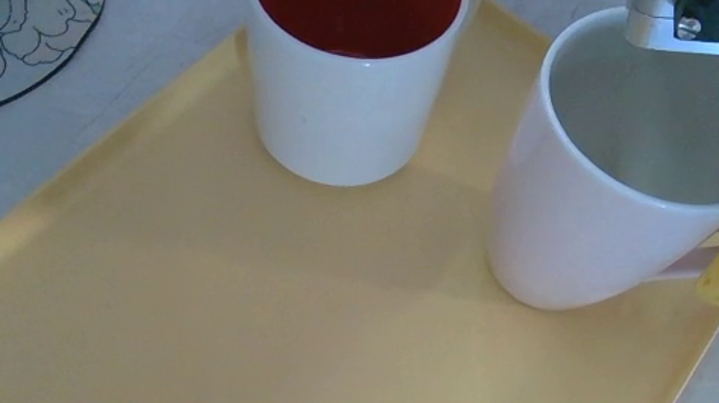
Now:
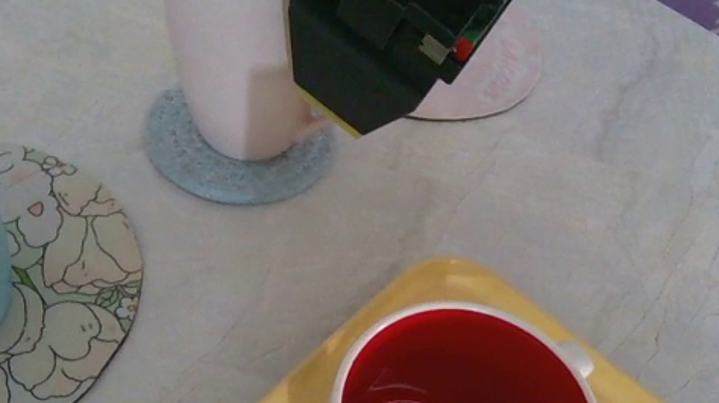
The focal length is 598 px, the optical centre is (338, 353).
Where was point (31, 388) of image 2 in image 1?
[22, 57]
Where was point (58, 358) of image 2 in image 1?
[41, 35]
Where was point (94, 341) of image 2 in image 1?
[71, 22]
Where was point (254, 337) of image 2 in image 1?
[207, 18]
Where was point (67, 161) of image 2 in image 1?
out of view
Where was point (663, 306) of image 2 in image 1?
out of view
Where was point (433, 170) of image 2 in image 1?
out of view
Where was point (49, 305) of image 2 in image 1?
out of view
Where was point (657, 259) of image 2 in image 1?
out of view
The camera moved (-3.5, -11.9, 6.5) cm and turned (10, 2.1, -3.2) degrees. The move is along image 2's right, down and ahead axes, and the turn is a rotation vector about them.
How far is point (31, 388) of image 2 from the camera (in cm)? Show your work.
Same point in image 1: (22, 57)
Lens distortion: small
Corrected for the turn = (22, 57) rotated by (-10, -2.1, 3.2) degrees = (30, 157)
Parallax in y = 157 - 388 = -231 px
Pixels from centre = 157 - 353 = -196 px
Depth = (focal length × move down - pixels from centre × move ahead) / parallax = (598 × (-11.9) - (-196) × 6.5) / (-231) = (-7116.2 - (-1274)) / (-231) = -5842.2 / (-231) = 25.3 cm
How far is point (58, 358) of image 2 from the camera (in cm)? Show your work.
Same point in image 1: (41, 35)
Lens distortion: small
Corrected for the turn = (41, 35) rotated by (-10, -2.1, 3.2) degrees = (51, 139)
Parallax in y = 139 - 358 = -219 px
Pixels from centre = 139 - 353 = -214 px
Depth = (focal length × move down - pixels from centre × move ahead) / parallax = (598 × (-11.9) - (-214) × 6.5) / (-219) = (-7116.2 - (-1391)) / (-219) = -5725.2 / (-219) = 26.1 cm
